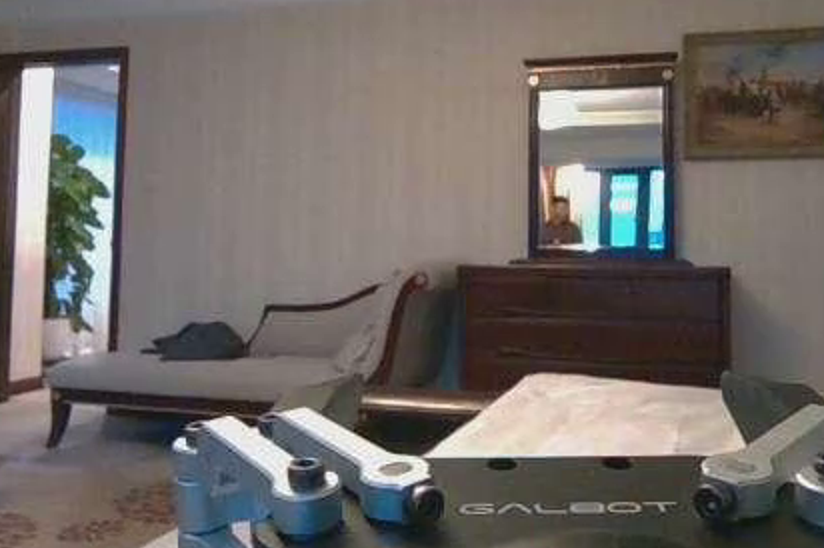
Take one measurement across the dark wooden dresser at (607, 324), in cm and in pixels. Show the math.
Actual size ≈ 109.8 cm
Edge pixels: (463, 327), (729, 322)
Size in pixels = √((729 - 463)² + (327 - 322)²) = 266 px
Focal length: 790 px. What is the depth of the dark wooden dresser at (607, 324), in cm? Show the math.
Distance = focal length · actual size / size in pixels = 790 · 109.8 / 266 = 326.1 cm
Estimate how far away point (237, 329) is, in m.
4.115
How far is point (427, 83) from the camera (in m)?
3.981
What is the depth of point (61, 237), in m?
5.305
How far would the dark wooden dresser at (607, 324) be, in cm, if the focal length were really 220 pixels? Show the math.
Distance = focal length · actual size / size in pixels = 220 · 109.8 / 266 = 90.8 cm
